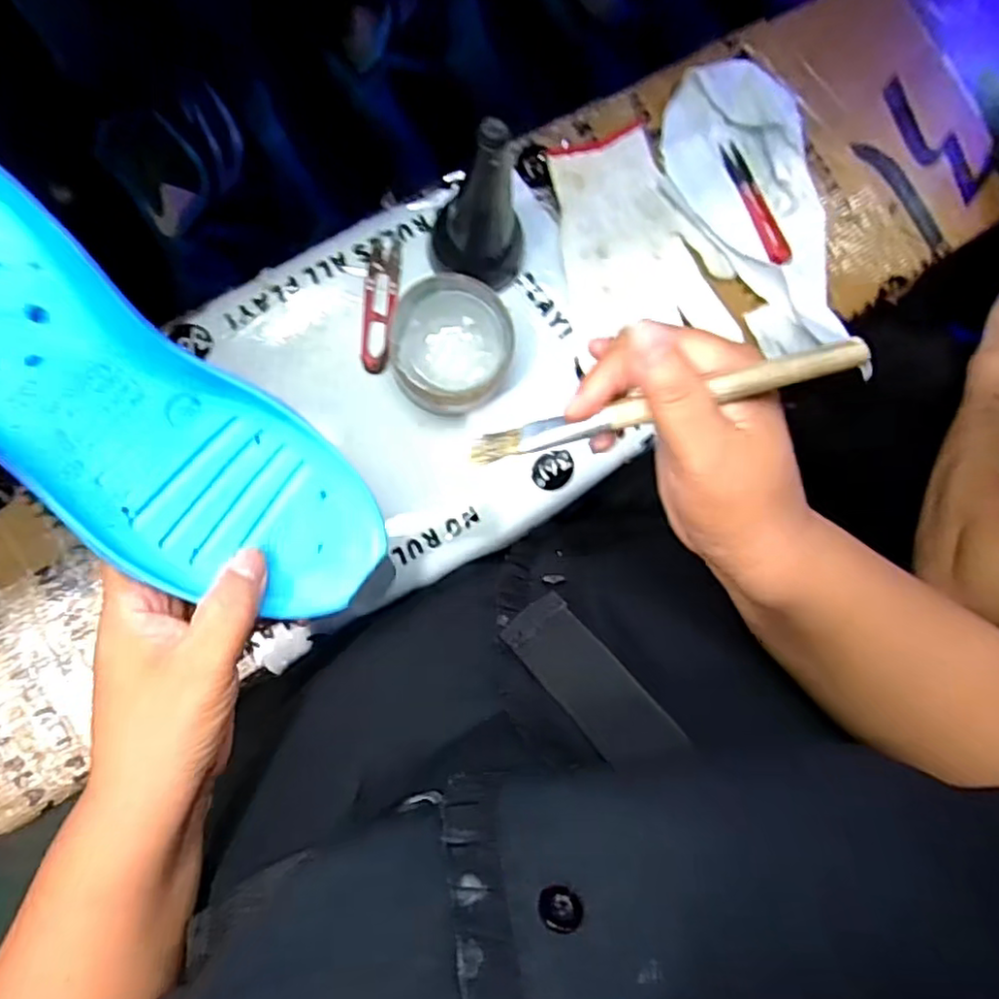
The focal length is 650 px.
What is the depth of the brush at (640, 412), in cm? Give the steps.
Edges: (471, 455), (868, 350)
Physical size across the view: about 16.3 cm
Size in the image = sqrt((868 - 471)^2 + (455 - 350)^2) = 411 px
Depth = focal length * physical size / size in the image = 650 * 16.3 / 411 = 25.8 cm
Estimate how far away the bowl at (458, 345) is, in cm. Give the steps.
Edges: (451, 273), (451, 416)
Physical size across the view: about 9.9 cm
Size in the image = 416 - 273 = 143 px
Depth = focal length * physical size / size in the image = 650 * 9.9 / 143 = 45.0 cm
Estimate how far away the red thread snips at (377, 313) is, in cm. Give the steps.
Edges: (385, 238), (376, 374)
Physical size across the view: about 9.7 cm
Size in the image = sqrt((385 - 376)^2 + (374 - 238)^2) = 136 px
Depth = focal length * physical size / size in the image = 650 * 9.7 / 136 = 46.4 cm
